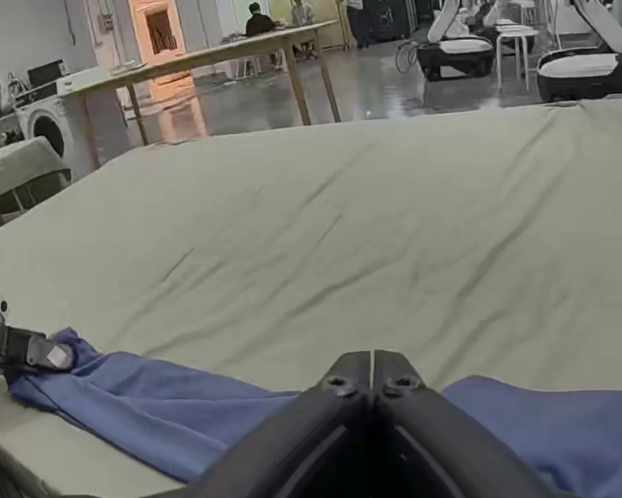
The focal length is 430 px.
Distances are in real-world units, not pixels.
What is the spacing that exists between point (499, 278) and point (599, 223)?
0.18 meters

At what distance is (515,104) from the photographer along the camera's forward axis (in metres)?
2.58

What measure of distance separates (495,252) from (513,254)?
0.076 feet

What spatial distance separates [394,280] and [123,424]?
0.34 m

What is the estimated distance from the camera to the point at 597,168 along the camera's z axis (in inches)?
24.26

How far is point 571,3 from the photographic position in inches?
74.72

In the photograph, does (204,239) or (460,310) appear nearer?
(460,310)

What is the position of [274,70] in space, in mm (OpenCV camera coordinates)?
(-669, -2951, 6780)

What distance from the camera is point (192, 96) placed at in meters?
6.63

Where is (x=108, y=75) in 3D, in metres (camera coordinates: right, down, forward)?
(-1.432, -1.122, 2.609)

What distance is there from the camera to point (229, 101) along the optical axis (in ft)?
17.72

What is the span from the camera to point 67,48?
260.26 inches

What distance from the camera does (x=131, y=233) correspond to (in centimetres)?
84.3

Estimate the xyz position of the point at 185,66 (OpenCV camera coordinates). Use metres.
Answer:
(-0.704, -0.950, 2.118)

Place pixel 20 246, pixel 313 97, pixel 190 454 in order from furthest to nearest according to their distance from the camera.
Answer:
pixel 313 97
pixel 20 246
pixel 190 454

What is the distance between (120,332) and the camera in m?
0.54

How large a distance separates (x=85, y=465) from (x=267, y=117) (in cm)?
400.6

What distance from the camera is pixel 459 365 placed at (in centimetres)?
37.8

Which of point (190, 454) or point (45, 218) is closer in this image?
point (190, 454)

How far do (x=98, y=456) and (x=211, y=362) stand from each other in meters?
0.16

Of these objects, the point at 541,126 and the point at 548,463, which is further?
the point at 541,126

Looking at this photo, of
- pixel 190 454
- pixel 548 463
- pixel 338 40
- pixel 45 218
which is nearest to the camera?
pixel 548 463

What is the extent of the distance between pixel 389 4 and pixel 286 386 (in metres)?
8.10
